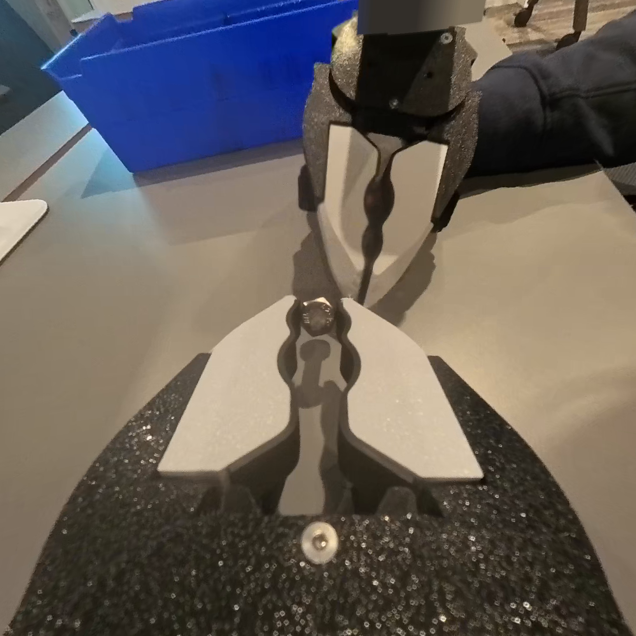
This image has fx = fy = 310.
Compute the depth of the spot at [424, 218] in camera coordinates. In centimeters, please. That's 16.3 cm.
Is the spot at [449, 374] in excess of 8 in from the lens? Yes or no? no
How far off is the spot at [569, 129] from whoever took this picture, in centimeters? 23.5 cm or so.
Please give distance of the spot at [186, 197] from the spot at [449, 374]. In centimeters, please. Looks like 31.2 cm.
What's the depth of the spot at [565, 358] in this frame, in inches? I'd say 6.5 in.
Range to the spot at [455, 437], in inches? Around 2.8 in.
